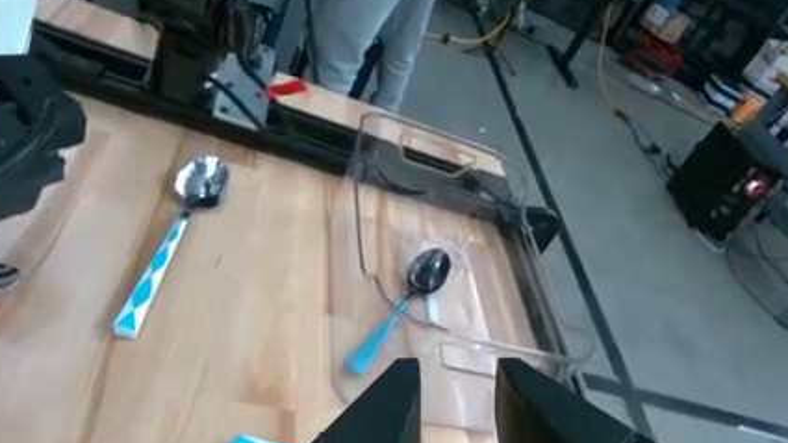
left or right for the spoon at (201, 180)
left

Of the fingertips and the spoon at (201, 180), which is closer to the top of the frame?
the spoon at (201, 180)

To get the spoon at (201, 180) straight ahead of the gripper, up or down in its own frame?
down

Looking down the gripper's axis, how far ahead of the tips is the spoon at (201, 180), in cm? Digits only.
40.0

